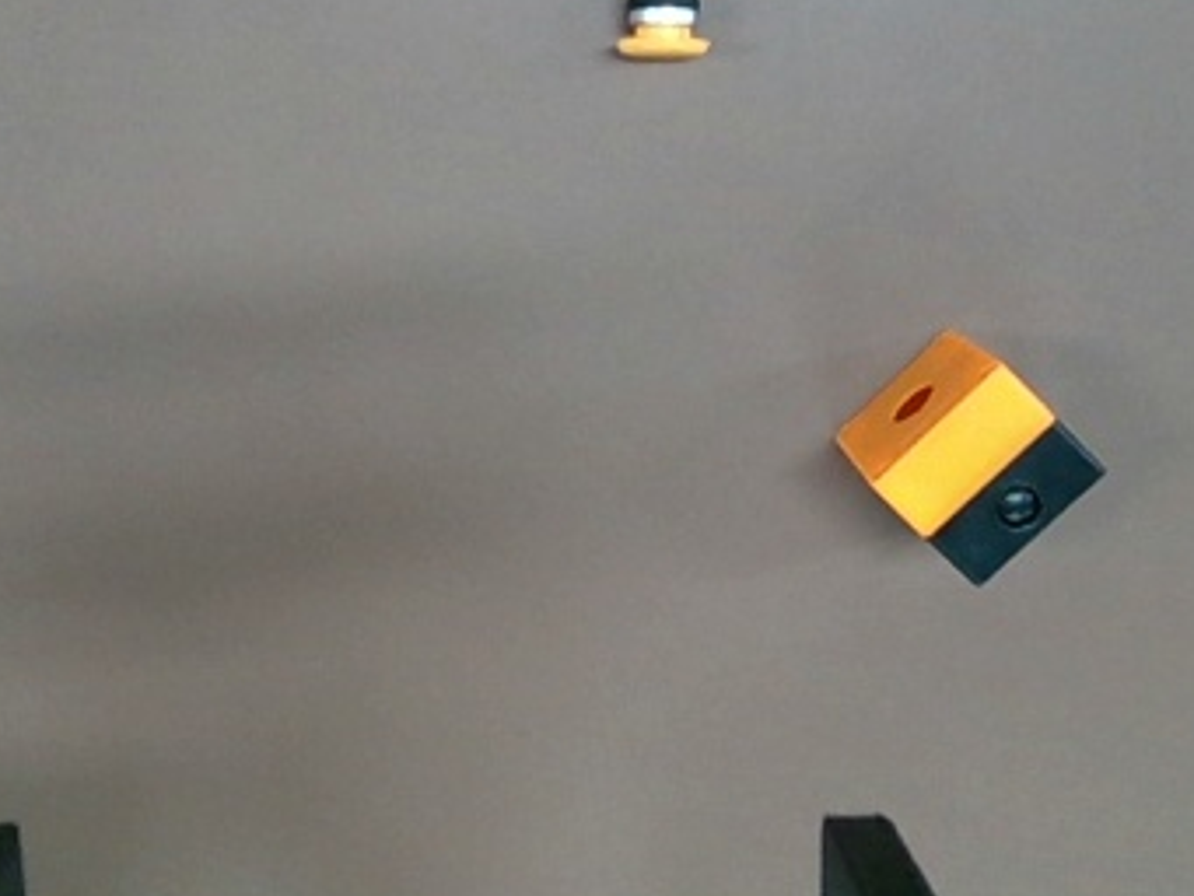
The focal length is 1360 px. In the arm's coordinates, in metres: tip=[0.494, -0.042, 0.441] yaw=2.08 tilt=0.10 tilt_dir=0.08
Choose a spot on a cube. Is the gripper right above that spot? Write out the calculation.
Cube: at (968, 453)
Going straight down, the gripper lands at: (519, 278)
Offset right in the picture ~ 0.180 m
Offset up in the picture ~ -0.061 m
Picture right, in the arm's axes = (cos(yaw), sin(yaw)) = (cos(2.08), sin(2.08)) = (-0.487, 0.873)
Picture up, in the arm's axes = (-sin(yaw), cos(yaw)) = (-0.873, -0.487)
Move = offset right * picture right + offset up * picture up = 0.180 * (-0.487, 0.873) + (-0.061) * (-0.873, -0.487) = (-0.034, 0.187) m
Target = tip + move = (0.494, -0.042) + (-0.034, 0.187) = (0.460, 0.145) m
Distance to move = sqrt((-0.034)**2 + 0.187**2) = 0.190 m
Lined up (within 0.02 m)? 0.190 >= 0.02, so no
